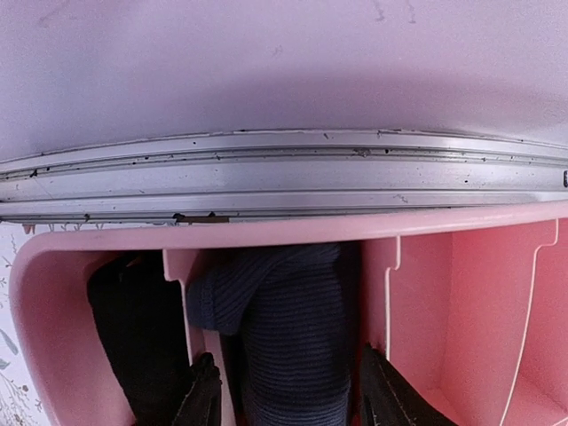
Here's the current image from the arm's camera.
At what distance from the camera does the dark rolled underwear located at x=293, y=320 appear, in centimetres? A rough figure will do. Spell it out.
Nine centimetres.
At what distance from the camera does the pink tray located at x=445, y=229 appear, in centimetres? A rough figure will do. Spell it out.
Six centimetres.
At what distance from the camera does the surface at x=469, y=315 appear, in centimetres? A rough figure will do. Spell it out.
Thirteen centimetres.
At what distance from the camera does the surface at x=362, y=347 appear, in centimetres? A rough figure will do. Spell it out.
Ten centimetres.
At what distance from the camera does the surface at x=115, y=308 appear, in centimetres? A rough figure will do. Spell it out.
Nine centimetres.
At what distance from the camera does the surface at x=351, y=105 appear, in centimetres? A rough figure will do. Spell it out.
Fourteen centimetres.
